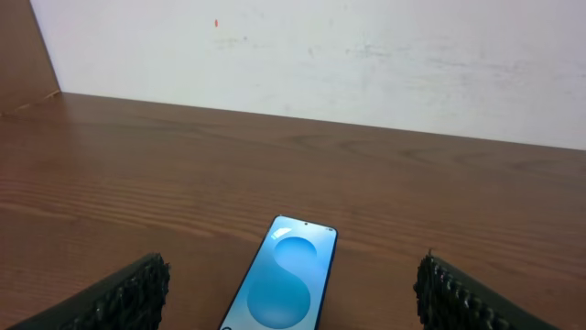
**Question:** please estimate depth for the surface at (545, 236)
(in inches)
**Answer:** about 14.5 in

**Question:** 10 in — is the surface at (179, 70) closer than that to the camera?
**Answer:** nope

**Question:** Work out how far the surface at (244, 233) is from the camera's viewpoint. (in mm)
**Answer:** about 337 mm

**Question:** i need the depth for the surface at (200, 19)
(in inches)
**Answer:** about 21.6 in

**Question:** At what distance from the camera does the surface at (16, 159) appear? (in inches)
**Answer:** about 16.7 in

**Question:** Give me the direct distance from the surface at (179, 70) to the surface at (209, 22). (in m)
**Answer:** about 0.116 m

